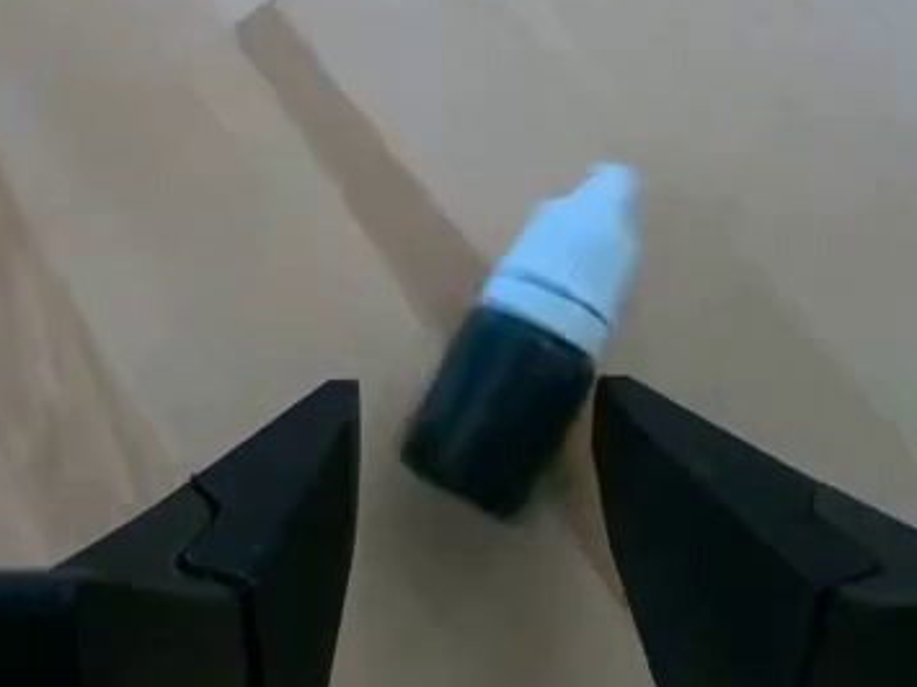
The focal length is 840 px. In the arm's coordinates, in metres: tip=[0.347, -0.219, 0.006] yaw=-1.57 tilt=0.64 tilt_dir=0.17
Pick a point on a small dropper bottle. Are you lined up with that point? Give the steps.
Small dropper bottle: at (499, 406)
Spot straight below the gripper: (482, 420)
Gap right in the image ≈ 0.002 m
Gap up in the image ≈ 0.001 m
Image right, in the arm's axes = (cos(yaw), sin(yaw)) = (cos(-1.57), sin(-1.57)) = (0.001, -1.000)
Image up, in the arm's axes = (-sin(yaw), cos(yaw)) = (1.000, 0.001)
Move = gap right × image right + gap up × image up = 0.002 × (0.001, -1.000) + 0.001 × (1.000, 0.001) = (0.001, -0.002) m
Goal = tip + move = (0.347, -0.219) + (0.001, -0.002) = (0.348, -0.221) m
Distance to move = √(0.001² + (-0.002)²) = 0.002 m
Lined up (within 0.02 m)? 0.002 < 0.02, so yes
